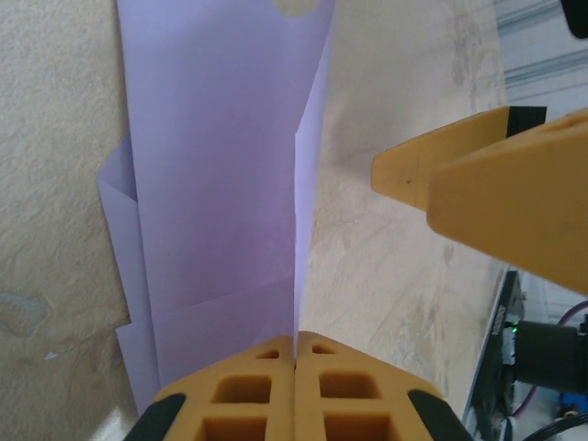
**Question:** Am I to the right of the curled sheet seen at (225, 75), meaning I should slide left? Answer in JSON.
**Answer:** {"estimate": true}

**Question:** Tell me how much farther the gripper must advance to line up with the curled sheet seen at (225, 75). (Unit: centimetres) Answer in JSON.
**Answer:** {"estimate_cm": 6.3}

